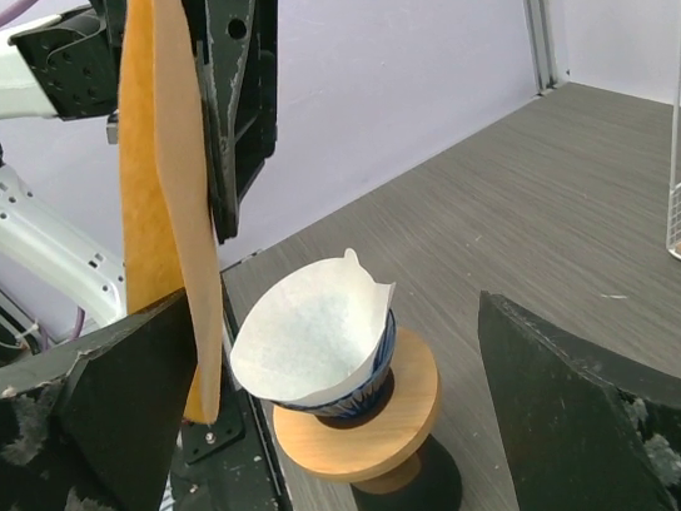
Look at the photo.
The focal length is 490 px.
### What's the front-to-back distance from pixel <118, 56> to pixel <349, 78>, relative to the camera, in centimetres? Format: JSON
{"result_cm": 58.4}

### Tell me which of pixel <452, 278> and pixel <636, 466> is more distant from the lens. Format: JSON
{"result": "pixel <452, 278>"}

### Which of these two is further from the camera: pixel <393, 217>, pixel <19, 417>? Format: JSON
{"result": "pixel <393, 217>"}

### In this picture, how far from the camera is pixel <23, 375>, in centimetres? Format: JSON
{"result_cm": 8.1}

